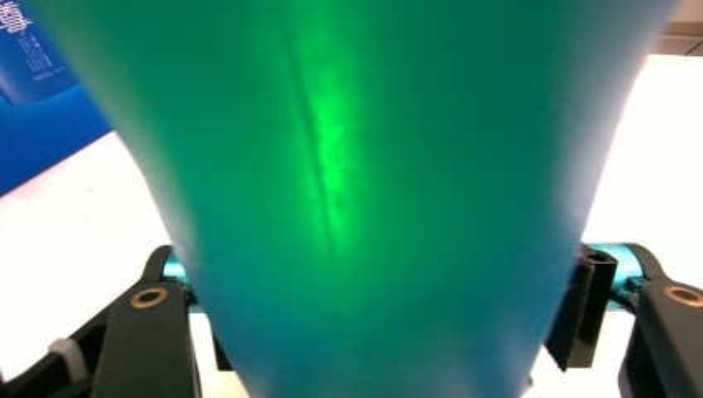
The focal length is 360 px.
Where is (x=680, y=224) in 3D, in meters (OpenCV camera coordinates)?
(0.167, 0.013, 0.181)

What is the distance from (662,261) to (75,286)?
0.289 metres

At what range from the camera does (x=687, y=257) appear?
6.54 inches

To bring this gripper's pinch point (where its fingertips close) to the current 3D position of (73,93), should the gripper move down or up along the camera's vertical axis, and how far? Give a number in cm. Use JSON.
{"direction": "up", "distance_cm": 9.0}

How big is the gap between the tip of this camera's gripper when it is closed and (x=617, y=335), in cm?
11.3

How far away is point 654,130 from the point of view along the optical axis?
9.53 inches

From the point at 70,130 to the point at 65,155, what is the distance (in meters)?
0.020

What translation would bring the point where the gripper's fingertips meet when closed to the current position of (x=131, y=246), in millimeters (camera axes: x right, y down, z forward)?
(-133, 21, 91)

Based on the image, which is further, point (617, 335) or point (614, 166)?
point (614, 166)

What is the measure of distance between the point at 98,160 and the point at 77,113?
0.154 feet

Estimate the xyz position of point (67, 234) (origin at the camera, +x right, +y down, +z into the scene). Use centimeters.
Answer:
(-17.2, 2.2, 21.7)

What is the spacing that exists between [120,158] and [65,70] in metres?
0.078

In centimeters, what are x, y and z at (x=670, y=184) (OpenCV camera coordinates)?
(18.1, -0.8, 20.2)

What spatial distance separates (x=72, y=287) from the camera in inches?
7.29

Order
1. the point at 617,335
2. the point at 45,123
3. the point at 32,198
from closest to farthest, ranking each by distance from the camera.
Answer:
the point at 617,335 < the point at 32,198 < the point at 45,123

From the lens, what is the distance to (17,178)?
26.3cm

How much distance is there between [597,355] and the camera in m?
0.138

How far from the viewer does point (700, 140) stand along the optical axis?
0.755ft

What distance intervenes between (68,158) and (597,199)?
376 millimetres

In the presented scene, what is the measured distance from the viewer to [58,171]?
0.273 m

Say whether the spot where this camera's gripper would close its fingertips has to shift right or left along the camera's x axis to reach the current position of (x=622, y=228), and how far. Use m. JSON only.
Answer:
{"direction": "right", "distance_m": 0.130}

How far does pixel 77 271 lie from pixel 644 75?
433 mm

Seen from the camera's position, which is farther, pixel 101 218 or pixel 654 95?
pixel 654 95

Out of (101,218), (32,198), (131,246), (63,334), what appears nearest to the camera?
(63,334)

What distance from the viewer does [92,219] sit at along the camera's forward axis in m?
0.225

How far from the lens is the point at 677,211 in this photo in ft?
0.615

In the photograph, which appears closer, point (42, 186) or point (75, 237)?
point (75, 237)
